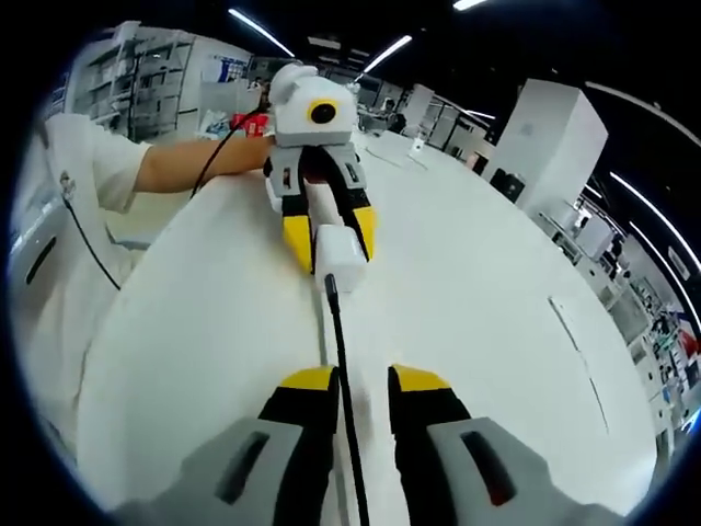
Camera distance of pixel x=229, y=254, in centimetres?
Around 17.6 cm
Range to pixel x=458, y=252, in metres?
Around 0.319 m
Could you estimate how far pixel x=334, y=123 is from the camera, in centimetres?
Around 17.5 cm
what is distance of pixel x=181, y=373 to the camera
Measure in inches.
Around 3.7 in
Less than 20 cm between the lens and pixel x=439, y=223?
No
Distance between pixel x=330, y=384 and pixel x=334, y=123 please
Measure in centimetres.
Around 19.7 cm
